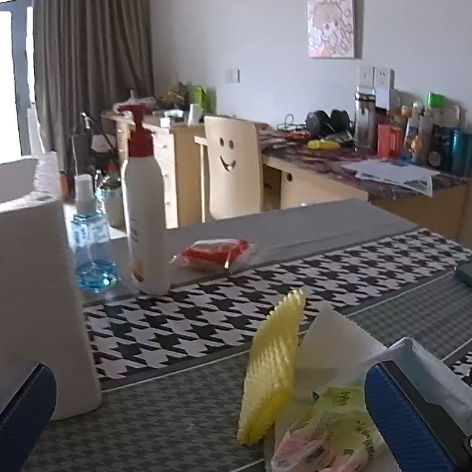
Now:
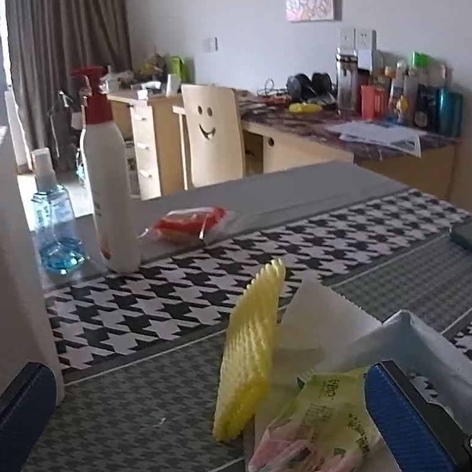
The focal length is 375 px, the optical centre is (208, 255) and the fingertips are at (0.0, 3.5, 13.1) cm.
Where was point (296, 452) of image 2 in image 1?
[312, 449]
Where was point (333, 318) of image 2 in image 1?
[345, 342]
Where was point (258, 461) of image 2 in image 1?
[280, 457]
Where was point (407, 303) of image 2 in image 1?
[412, 333]
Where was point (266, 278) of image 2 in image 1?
[288, 305]
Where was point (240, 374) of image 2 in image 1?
[266, 384]
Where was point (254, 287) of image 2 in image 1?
[278, 313]
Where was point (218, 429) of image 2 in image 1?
[242, 433]
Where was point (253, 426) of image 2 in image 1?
[273, 432]
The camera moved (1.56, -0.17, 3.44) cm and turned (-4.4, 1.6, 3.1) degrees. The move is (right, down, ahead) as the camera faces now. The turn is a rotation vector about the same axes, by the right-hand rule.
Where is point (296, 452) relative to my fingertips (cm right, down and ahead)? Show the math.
In image 1: (312, 449)
Lens distortion: too large to triangulate
Depth by eye ≈ 14.8 cm
Right of the camera ≈ 3.9 cm
Down from the camera ≈ 8.8 cm
From the fingertips = (right, down, depth) − fingertips = (3.9, 8.8, 14.8) − (0.0, 3.5, 13.1) = (3.9, 5.3, 1.7) cm
Between the fingers? no
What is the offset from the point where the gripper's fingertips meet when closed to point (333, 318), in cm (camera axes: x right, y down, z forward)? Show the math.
In image 1: (345, 342)
Lens distortion: too large to triangulate
Depth by eye ≈ 20.7 cm
Right of the camera ≈ 7.2 cm
Down from the camera ≈ 3.6 cm
From the fingertips = (right, down, depth) − fingertips = (7.2, 3.6, 20.7) − (0.0, 3.5, 13.1) = (7.2, 0.1, 7.6) cm
Between the fingers? no
